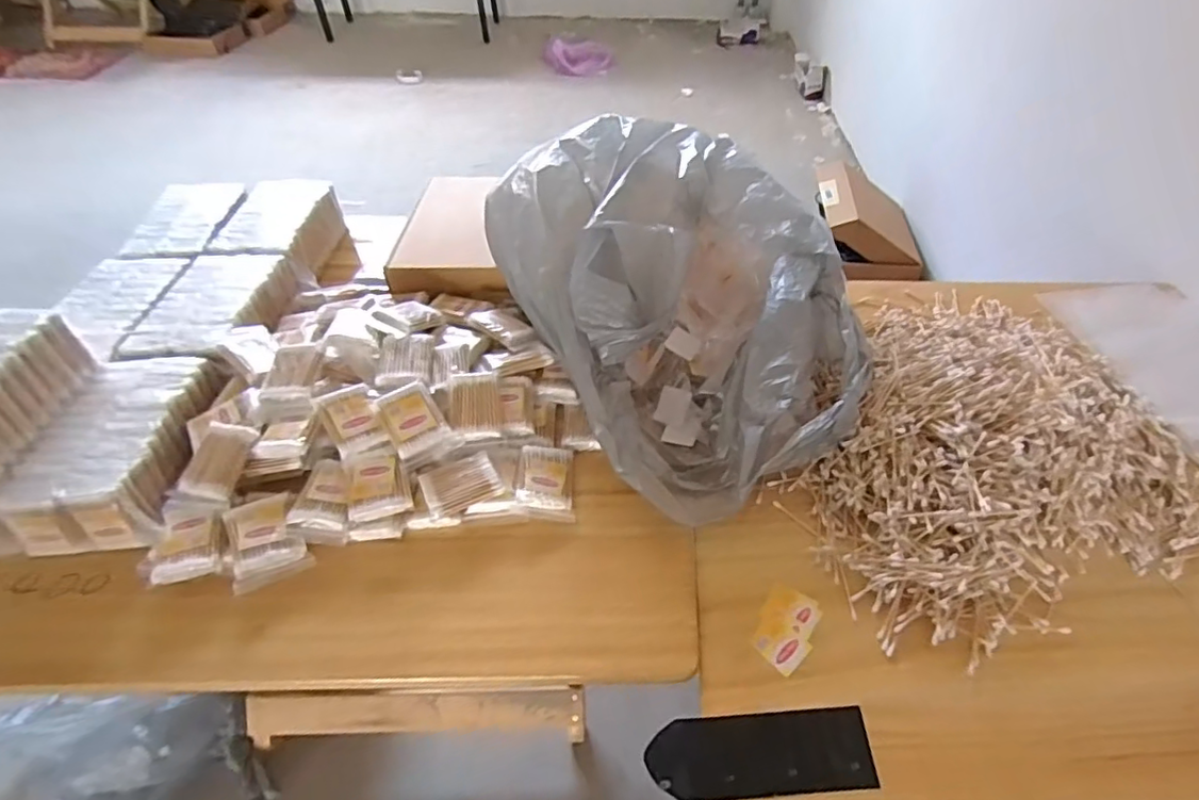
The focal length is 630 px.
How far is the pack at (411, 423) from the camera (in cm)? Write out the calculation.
Edges: (398, 388), (433, 459)
True span ≈ 8.3 cm
Apparent span = √((433 − 398)² + (459 − 388)²) = 79 px
Depth = focal length × true span / apparent span = 630 × 8.3 / 79 = 66.2 cm
